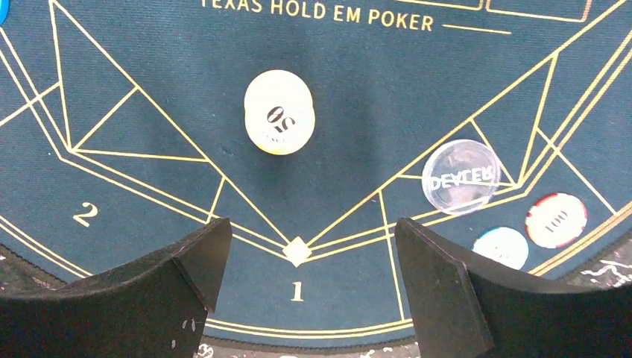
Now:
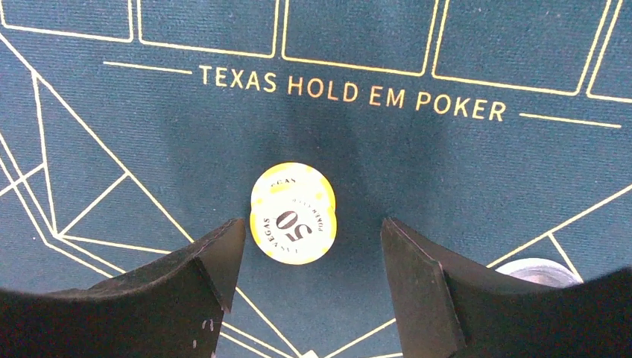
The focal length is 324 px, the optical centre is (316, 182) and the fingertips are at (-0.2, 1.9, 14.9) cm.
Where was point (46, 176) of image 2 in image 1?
[61, 94]
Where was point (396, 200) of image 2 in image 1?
[358, 97]
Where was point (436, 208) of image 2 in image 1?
[388, 103]
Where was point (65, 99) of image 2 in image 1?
[80, 22]
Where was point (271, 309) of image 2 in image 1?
[263, 202]
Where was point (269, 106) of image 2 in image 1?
[257, 23]
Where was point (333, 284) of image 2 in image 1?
[313, 174]
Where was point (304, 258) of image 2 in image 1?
[290, 148]
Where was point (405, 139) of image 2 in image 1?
[363, 48]
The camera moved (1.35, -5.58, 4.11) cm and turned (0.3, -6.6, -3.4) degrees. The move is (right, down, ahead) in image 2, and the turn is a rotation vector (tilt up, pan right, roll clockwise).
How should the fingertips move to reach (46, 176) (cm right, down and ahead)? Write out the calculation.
Match in image 1: (61, 94)
Lens distortion: small
Without the rotation = (61, 94) rotated by (-0.3, 6.6, 3.4) degrees = (122, 90)
Disparity in y = 90 - 176 = -86 px
Pixels from centre = 90 - 182 = -92 px
Depth = (focal length * move down - pixels from centre * move ahead) / disparity = (324 * (-5.58) - (-92) * 4.11) / (-86) = (-1807.92 - (-378.12)) / (-86) = -1429.8 / (-86) = 16.6 cm
Right of the camera ≈ -14.0 cm
Down from the camera ≈ -0.3 cm
Offset = (right, down, depth) - fingertips = (-14.0, -0.3, 16.6) - (-0.2, 1.9, 14.9) = (-13.8, -2.2, 1.7) cm
Between the fingers? no
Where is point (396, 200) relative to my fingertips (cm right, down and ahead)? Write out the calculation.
Match in image 1: (358, 97)
Lens distortion: small
Without the rotation = (358, 97) rotated by (-0.3, 6.6, 3.4) degrees = (402, 101)
Disparity in y = 101 - 200 = -99 px
Pixels from centre = 101 - 182 = -81 px
Depth = (focal length * move down - pixels from centre * move ahead) / disparity = (324 * (-5.58) - (-81) * 4.11) / (-99) = (-1807.92 - (-332.91)) / (-99) = -1475.01 / (-99) = 14.9 cm
Right of the camera = (x - centre x) * depth / focal length = (396 - 316) * 14.9 / 324 = 3.7 cm
Down from the camera = (y - centre y) * depth / focal length = (200 - 182) * 14.9 / 324 = 0.8 cm
Offset = (right, down, depth) - fingertips = (3.7, 0.8, 14.9) - (-0.2, 1.9, 14.9) = (3.9, -1.1, 0.0) cm
Between the fingers? maybe
